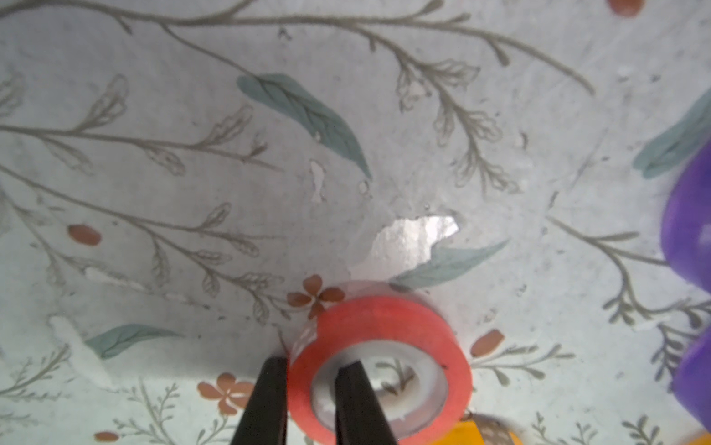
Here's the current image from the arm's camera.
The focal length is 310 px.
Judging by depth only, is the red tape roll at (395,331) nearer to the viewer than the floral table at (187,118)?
No.

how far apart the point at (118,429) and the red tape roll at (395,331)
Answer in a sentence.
From the point at (118,429) to the red tape roll at (395,331) it is 104 mm.

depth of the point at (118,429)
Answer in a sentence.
The depth of the point at (118,429) is 104 mm.

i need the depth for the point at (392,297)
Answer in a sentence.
Judging by eye, the point at (392,297) is 87 mm from the camera.

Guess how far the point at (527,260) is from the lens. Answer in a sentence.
The estimated depth of the point at (527,260) from the camera is 87 mm.

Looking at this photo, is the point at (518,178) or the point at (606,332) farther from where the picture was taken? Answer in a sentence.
Between the point at (606,332) and the point at (518,178), the one that lies farther from the camera is the point at (606,332).

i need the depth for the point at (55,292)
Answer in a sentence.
Along the camera's viewing axis, the point at (55,292) is 78 mm out.

